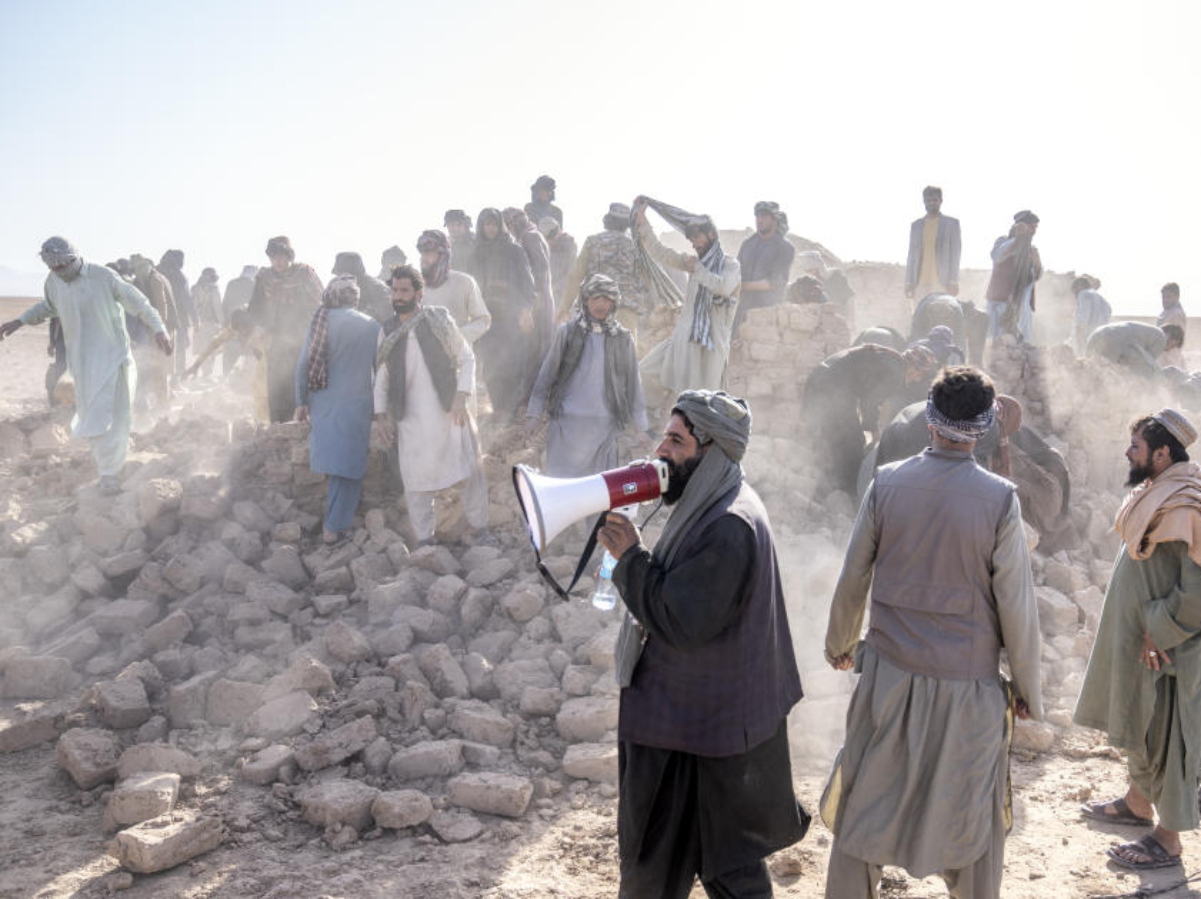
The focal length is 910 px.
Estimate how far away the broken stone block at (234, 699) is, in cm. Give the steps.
Endpoints: (205, 701), (263, 701)
Physical size: about 28.4 cm
Size in the image = 263 - 205 = 58 px
Distance = focal length * physical size / size in the image = 910 * 28.4 / 58 = 445.6 cm
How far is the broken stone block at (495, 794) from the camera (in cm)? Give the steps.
Endpoints: (446, 784), (532, 798)
Physical size: about 36.7 cm
Size in the image = sqrt((532 - 446)^2 + (798 - 784)^2) = 87 px
Distance = focal length * physical size / size in the image = 910 * 36.7 / 87 = 383.9 cm
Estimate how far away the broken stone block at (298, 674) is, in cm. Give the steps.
Endpoints: (263, 688), (335, 681)
Physical size: about 36.0 cm
Size in the image = sqrt((335 - 263)^2 + (688 - 681)^2) = 72 px
Distance = focal length * physical size / size in the image = 910 * 36.0 / 72 = 455.0 cm
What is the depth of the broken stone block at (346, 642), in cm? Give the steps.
Endpoints: (322, 643), (370, 643)
Physical size: about 25.8 cm
Size in the image = 370 - 322 = 48 px
Distance = focal length * physical size / size in the image = 910 * 25.8 / 48 = 489.1 cm
